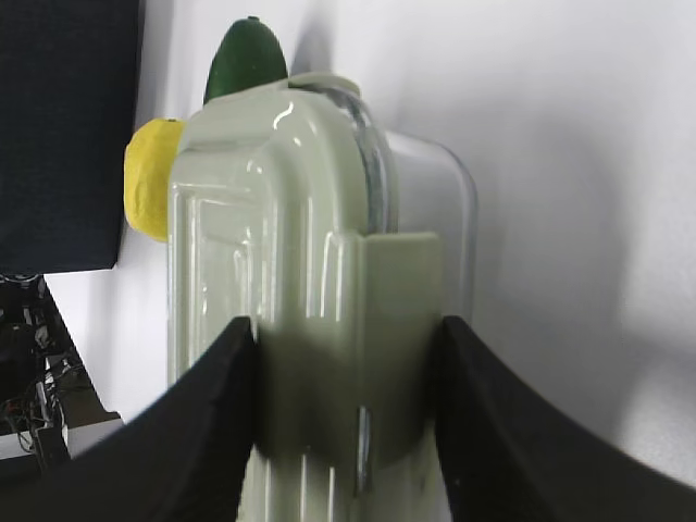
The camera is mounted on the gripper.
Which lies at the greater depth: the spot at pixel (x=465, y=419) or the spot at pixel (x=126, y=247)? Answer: the spot at pixel (x=126, y=247)
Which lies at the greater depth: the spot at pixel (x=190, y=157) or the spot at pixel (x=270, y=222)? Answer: the spot at pixel (x=190, y=157)
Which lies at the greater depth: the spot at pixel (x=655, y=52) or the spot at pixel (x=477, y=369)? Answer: the spot at pixel (x=655, y=52)
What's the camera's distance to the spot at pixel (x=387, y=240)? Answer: ~9 cm
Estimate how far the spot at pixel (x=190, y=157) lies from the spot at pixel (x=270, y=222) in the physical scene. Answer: ~5 cm
